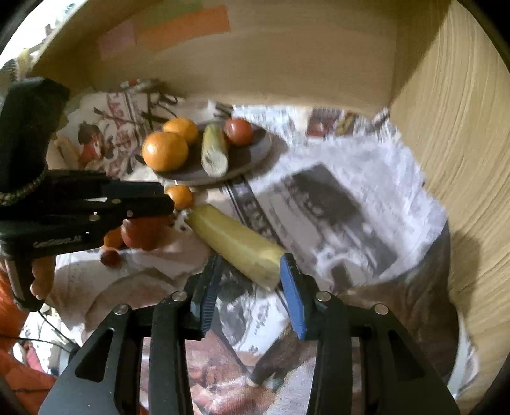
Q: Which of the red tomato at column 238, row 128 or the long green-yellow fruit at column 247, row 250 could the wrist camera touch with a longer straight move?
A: The red tomato
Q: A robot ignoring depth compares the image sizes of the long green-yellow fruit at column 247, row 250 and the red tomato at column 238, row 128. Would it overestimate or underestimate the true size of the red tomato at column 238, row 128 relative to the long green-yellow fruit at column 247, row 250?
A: Underestimate
